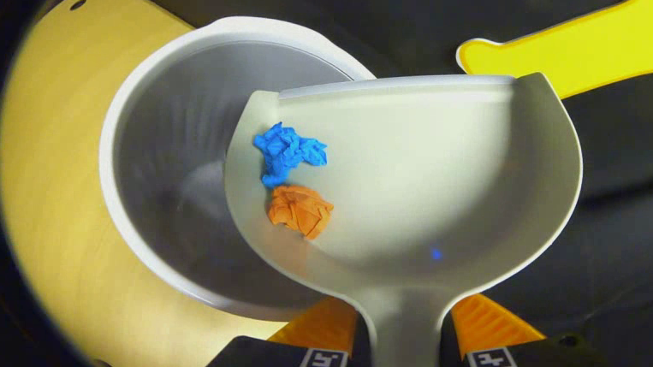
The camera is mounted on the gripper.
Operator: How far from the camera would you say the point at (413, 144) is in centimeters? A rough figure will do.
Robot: The distance between the lens and the point at (413, 144) is 16 centimetres.
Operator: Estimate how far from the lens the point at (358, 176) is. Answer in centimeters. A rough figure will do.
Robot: Measured from the camera, the point at (358, 176) is 17 centimetres away.
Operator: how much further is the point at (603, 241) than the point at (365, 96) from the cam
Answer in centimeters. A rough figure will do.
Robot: The distance from the camera to the point at (603, 241) exceeds that to the point at (365, 96) by 15 centimetres.
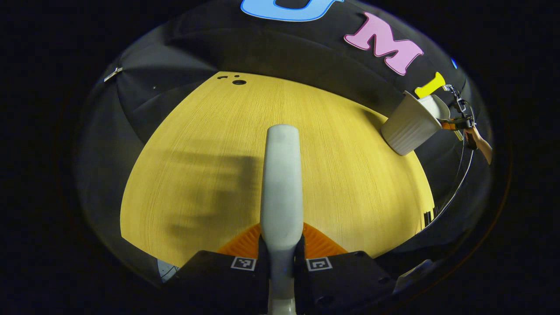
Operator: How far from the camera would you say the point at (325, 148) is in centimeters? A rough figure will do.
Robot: The distance between the lens and the point at (325, 148) is 36 centimetres.
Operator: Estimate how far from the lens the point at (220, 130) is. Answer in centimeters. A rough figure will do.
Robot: Measured from the camera, the point at (220, 130) is 31 centimetres away.
